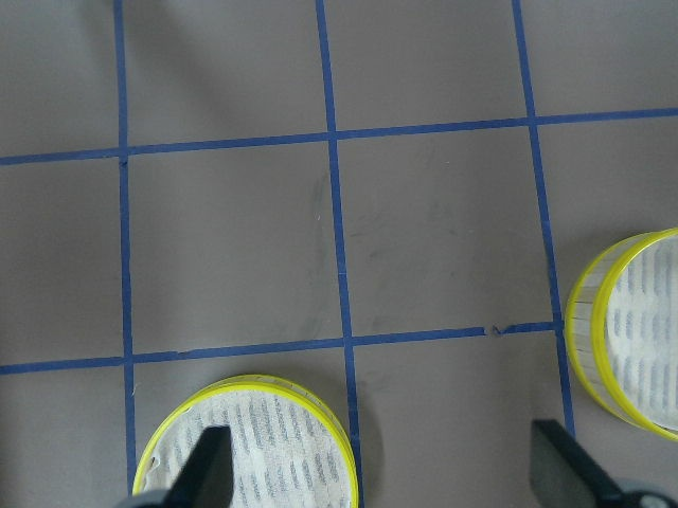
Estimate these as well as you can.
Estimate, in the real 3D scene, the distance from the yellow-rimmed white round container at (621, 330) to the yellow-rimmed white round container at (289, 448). 37.7 centimetres.
